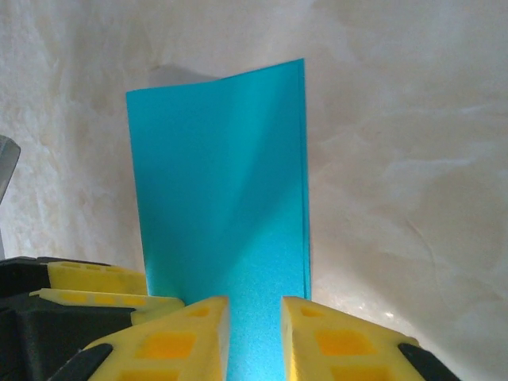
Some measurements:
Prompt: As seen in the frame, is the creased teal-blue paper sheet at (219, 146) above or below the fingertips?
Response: Above

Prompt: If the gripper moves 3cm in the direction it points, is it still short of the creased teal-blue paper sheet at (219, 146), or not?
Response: Yes

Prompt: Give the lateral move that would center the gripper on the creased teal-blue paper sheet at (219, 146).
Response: 0.015m left

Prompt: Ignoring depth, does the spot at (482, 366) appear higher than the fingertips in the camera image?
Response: No

